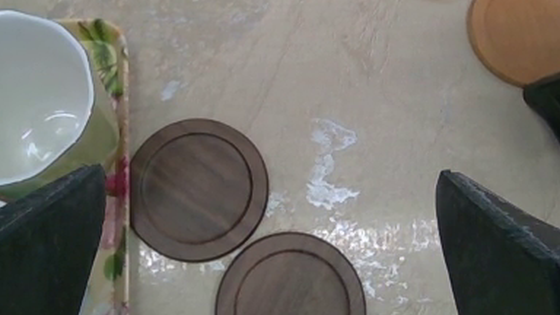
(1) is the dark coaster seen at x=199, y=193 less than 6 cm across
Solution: No.
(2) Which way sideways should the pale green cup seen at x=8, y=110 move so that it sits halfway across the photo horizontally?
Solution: Right.
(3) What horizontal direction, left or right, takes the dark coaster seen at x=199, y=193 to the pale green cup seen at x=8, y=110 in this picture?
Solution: Left.
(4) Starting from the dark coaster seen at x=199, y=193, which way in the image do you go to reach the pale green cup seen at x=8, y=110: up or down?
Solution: Up.
